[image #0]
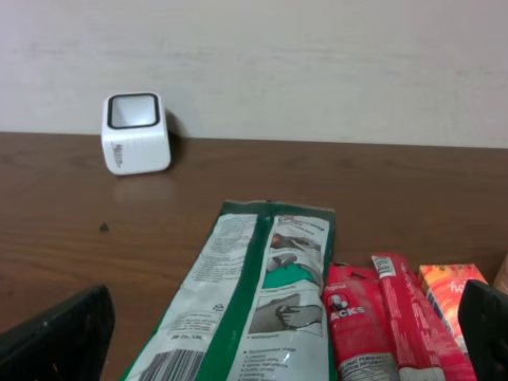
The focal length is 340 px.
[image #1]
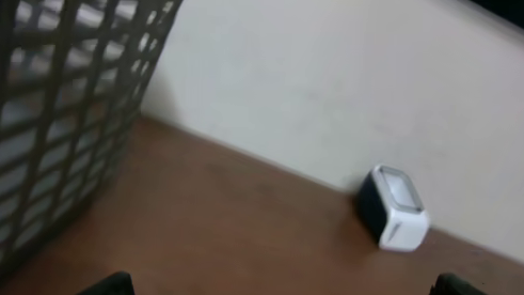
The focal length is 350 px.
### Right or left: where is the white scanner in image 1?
right

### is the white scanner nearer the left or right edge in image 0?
left

